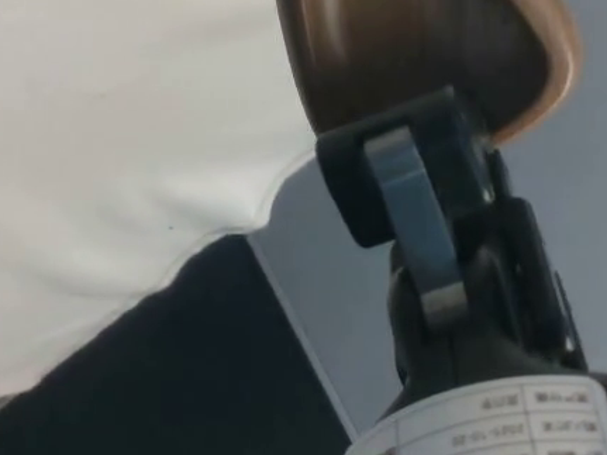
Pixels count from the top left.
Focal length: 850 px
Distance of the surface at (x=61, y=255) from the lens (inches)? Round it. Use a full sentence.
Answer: The range from the camera to the surface at (x=61, y=255) is 25 in.
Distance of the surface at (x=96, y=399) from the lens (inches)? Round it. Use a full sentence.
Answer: The range from the camera to the surface at (x=96, y=399) is 53 in.
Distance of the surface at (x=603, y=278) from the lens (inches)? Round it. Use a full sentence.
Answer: The range from the camera to the surface at (x=603, y=278) is 45 in.
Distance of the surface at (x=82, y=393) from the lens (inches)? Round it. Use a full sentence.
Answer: The range from the camera to the surface at (x=82, y=393) is 53 in.
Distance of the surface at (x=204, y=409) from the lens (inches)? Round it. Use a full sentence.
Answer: The range from the camera to the surface at (x=204, y=409) is 56 in.
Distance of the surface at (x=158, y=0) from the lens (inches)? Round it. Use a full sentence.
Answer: The range from the camera to the surface at (x=158, y=0) is 17 in.
